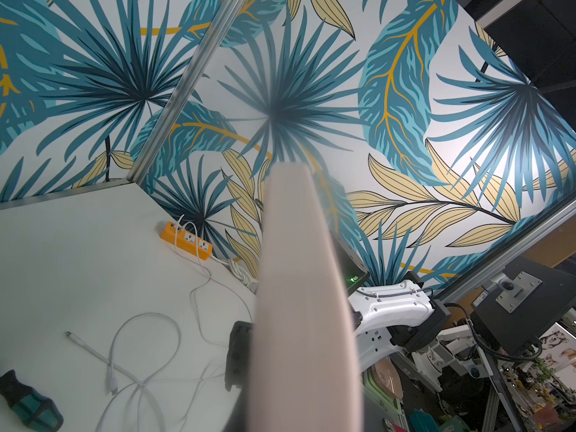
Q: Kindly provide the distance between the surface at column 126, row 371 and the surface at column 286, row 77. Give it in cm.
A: 75.1
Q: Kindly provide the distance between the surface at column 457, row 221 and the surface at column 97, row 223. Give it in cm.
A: 99.6
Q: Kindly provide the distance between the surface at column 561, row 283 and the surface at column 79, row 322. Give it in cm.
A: 106.7
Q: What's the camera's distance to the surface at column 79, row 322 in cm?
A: 43.7
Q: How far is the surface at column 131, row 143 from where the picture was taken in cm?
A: 73.1
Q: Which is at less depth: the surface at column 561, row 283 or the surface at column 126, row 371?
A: surface at column 126, row 371
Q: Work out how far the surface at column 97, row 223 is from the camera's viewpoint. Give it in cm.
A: 60.6
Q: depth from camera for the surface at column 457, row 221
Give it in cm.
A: 73.0
